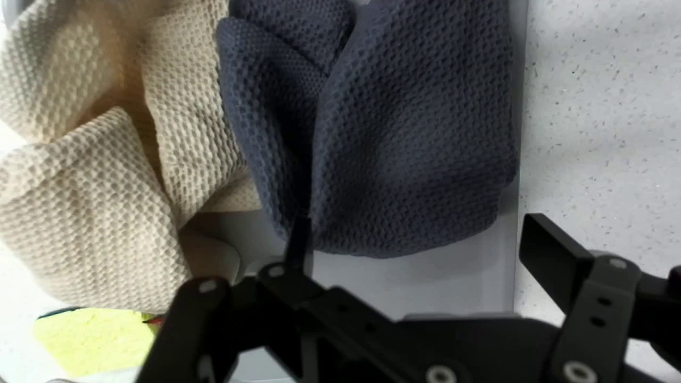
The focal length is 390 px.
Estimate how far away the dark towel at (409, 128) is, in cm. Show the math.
Actual span ≈ 15.3 cm
Edges: (232, 128), (511, 128)
Apparent span = 511 - 232 = 279 px
Depth = focal length × actual span / apparent span = 390 × 15.3 / 279 = 21.4 cm
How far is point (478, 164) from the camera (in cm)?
22.1
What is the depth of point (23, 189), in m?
0.186
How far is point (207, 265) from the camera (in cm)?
28.1
